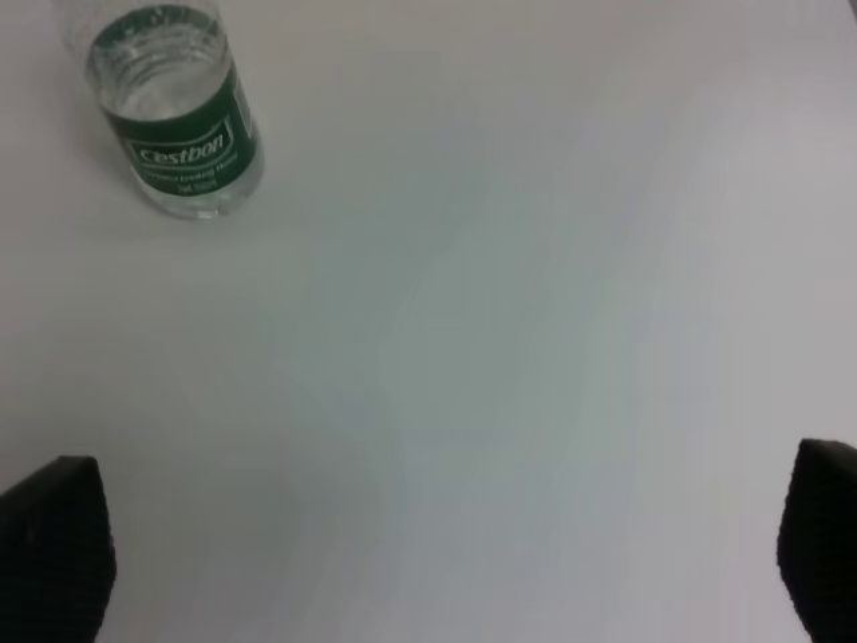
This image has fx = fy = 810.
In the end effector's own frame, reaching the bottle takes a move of 9.2 cm left, 2.4 cm up and 21.7 cm forward.
